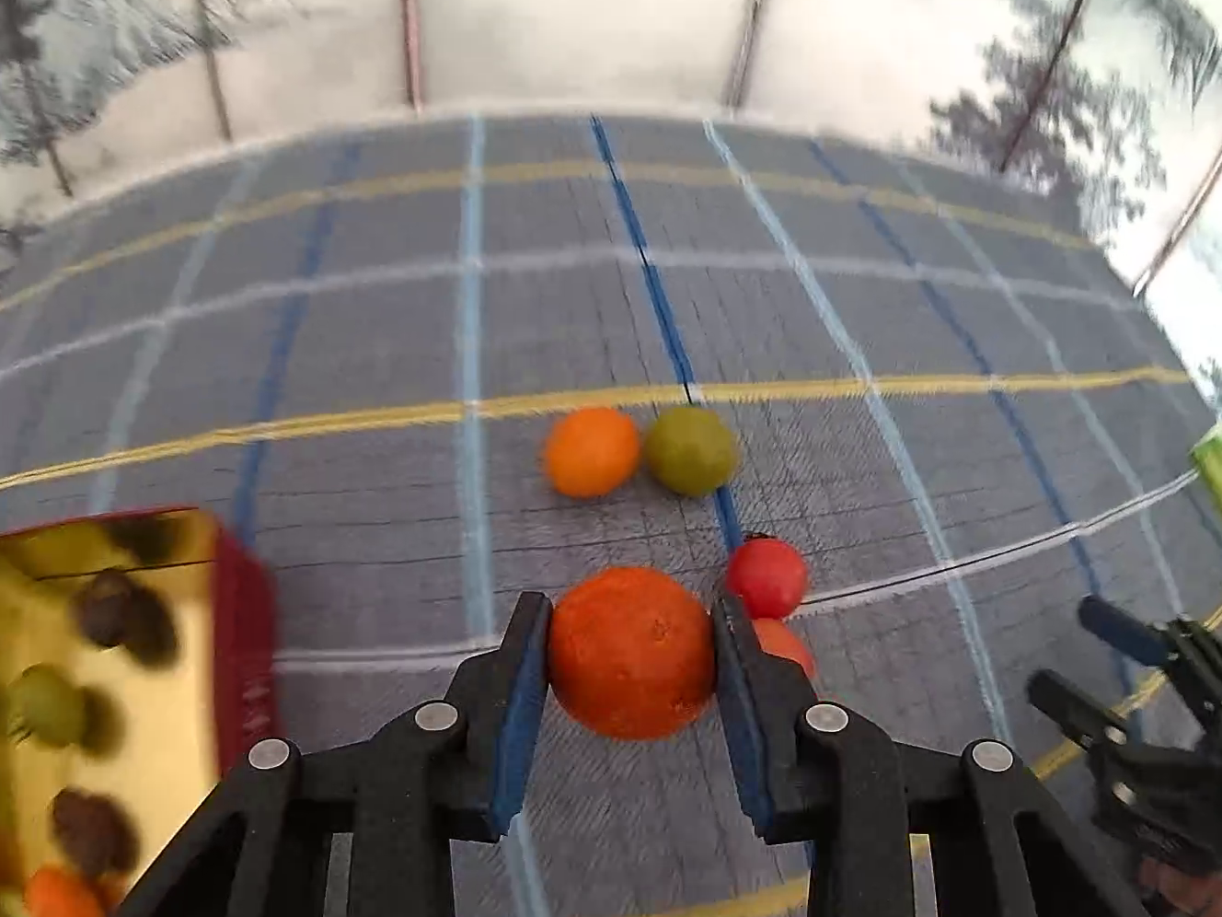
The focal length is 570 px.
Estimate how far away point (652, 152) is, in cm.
40.3
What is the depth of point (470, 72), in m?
0.653
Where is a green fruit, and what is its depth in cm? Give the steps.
Location: (689, 443)
Edges: (661, 414), (718, 487)
Span in the image = sqrt((718 - 661)^2 + (487 - 414)^2) = 93 px
Actual span: about 3.6 cm
Distance from the camera = focal length * actual span / span in the image = 570 * 3.6 / 93 = 22.1 cm
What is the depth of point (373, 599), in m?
0.194
